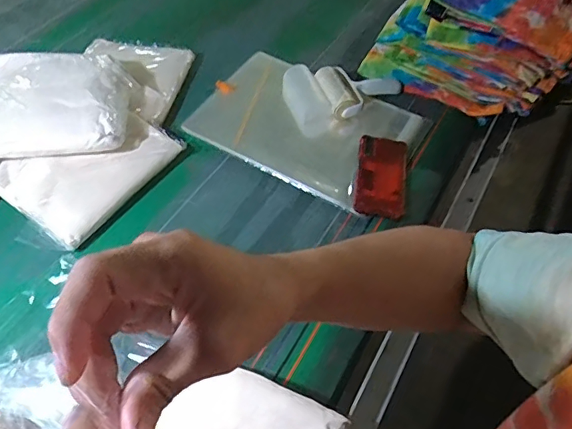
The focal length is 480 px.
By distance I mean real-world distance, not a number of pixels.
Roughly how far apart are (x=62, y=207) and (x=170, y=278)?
1.905 ft

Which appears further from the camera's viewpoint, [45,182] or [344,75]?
[344,75]

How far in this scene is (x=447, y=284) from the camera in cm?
37.3

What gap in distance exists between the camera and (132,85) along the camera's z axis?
0.823 metres

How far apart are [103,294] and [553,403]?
11.12 inches

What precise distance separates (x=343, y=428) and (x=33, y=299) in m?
0.420

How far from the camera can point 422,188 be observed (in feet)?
2.601

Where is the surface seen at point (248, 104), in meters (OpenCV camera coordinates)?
(-0.067, -0.196, 0.858)

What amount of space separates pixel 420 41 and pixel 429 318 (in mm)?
660

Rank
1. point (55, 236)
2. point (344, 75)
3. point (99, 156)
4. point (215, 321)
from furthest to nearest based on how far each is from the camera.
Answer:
1. point (344, 75)
2. point (99, 156)
3. point (55, 236)
4. point (215, 321)

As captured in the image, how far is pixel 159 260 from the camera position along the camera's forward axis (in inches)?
8.06

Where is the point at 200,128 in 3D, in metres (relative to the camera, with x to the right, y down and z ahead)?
(-0.150, -0.151, 0.844)

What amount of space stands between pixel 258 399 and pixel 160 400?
1.151 ft

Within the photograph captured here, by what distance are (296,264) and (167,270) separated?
100mm

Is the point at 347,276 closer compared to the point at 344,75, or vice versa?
the point at 347,276

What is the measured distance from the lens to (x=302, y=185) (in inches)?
30.53

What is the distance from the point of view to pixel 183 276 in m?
0.210

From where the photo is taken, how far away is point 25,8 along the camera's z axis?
1.005m

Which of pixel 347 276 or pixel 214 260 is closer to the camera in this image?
pixel 214 260

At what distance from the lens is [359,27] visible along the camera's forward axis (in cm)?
98.0

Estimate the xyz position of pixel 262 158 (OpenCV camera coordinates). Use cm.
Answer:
(-3.9, -9.3, 80.4)

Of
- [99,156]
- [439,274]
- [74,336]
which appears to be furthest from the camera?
[99,156]

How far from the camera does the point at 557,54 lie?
806 millimetres
